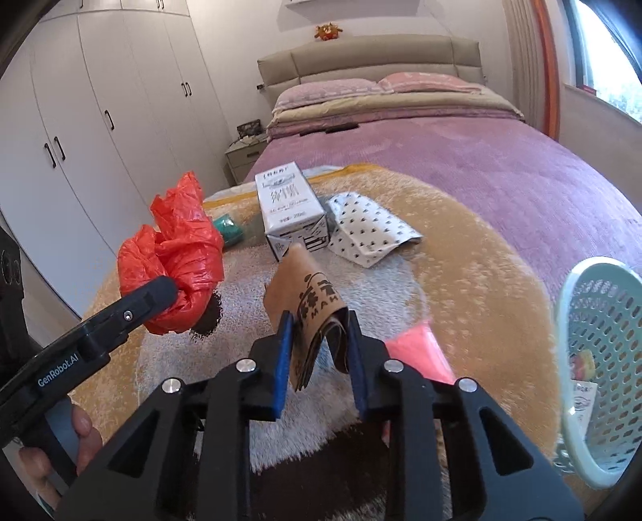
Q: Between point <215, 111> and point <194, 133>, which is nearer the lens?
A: Point <194, 133> is the nearer one.
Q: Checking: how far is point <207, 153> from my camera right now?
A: Somewhere near 1.72 m.
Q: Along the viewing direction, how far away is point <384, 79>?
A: That's 1.30 m.
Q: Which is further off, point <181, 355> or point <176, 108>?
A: I think point <176, 108>.
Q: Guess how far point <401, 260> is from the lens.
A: 0.20 m or so.
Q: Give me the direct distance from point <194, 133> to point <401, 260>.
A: My estimate is 1.94 m.
